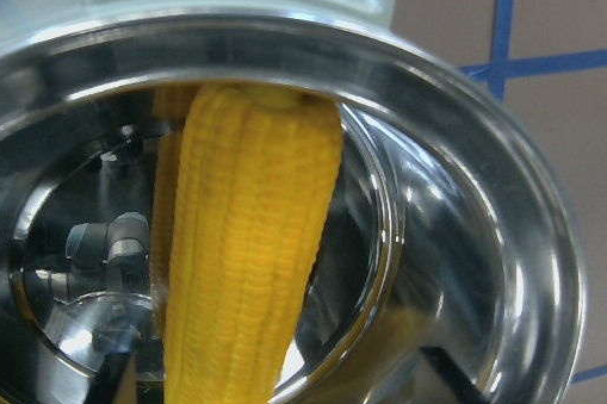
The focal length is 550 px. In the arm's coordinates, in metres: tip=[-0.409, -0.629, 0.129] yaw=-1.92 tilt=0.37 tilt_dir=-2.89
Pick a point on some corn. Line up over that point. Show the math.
Corn: pixel (261, 149)
Going straight down, the gripper lands at: (244, 305)
Offset right in the picture: about 0.005 m
Offset up in the picture: about 0.057 m
Picture right, in the arm's axes = (cos(yaw), sin(yaw)) = (cos(-1.92), sin(-1.92)) = (-0.342, -0.940)
Picture up, in the arm's axes = (-sin(yaw), cos(yaw)) = (0.940, -0.342)
Move = offset right * picture right + offset up * picture up = 0.005 * (-0.342, -0.940) + 0.057 * (0.940, -0.342) = (0.052, -0.024) m
Goal = tip + move = (-0.409, -0.629) + (0.052, -0.024) = (-0.357, -0.653) m
Distance to move = sqrt(0.052^2 + (-0.024)^2) = 0.057 m
Lined up before moving (within 0.02 m)? 0.057 >= 0.02, so no
